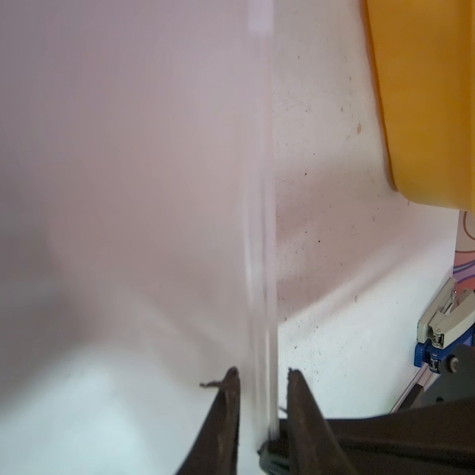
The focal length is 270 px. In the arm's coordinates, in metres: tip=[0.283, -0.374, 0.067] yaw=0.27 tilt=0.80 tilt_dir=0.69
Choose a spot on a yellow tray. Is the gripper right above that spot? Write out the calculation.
Yellow tray: pixel (428, 35)
Going straight down, the gripper lands at: (195, 330)
Offset right in the picture ≈ 0.144 m
Offset up in the picture ≈ 0.151 m
Picture right, in the arm's axes = (cos(yaw), sin(yaw)) = (cos(0.27), sin(0.27)) = (0.964, 0.267)
Picture up, in the arm's axes = (-sin(yaw), cos(yaw)) = (-0.267, 0.964)
Move = offset right × picture right + offset up × picture up = 0.144 × (0.964, 0.267) + 0.151 × (-0.267, 0.964) = (0.098, 0.184) m
Goal = tip + move = (0.283, -0.374) + (0.098, 0.184) = (0.381, -0.190) m
Distance to move = √(0.098² + 0.184²) = 0.208 m
Lined up (within 0.02 m)? 0.208 ≥ 0.02, so no
